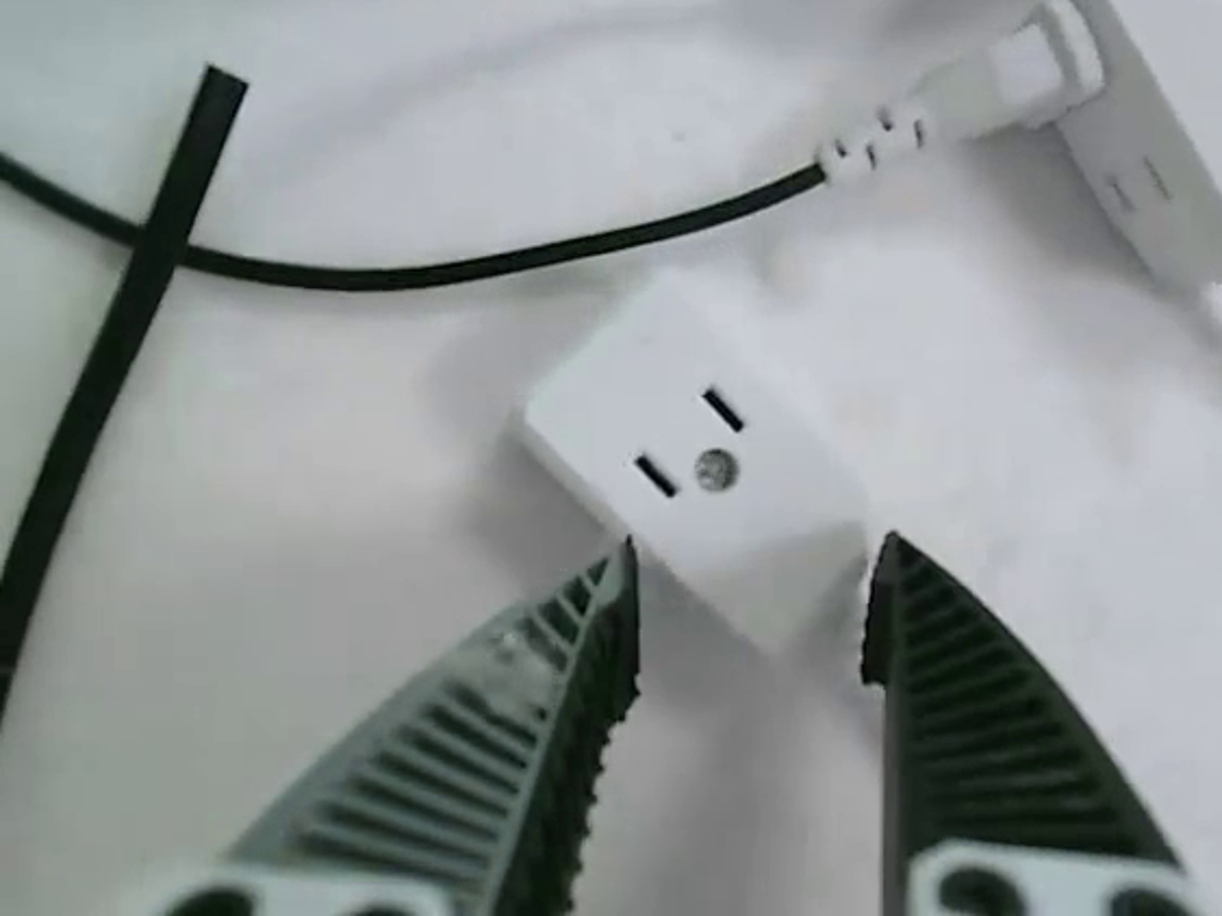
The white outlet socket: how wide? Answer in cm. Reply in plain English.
2.8 cm or so.
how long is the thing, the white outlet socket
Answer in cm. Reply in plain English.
About 5.0 cm.
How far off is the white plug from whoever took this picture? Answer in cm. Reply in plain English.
14.7 cm, roughly.
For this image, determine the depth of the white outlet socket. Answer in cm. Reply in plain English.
Maybe 13.4 cm.
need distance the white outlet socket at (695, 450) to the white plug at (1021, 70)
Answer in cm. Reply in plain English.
Around 7.5 cm.
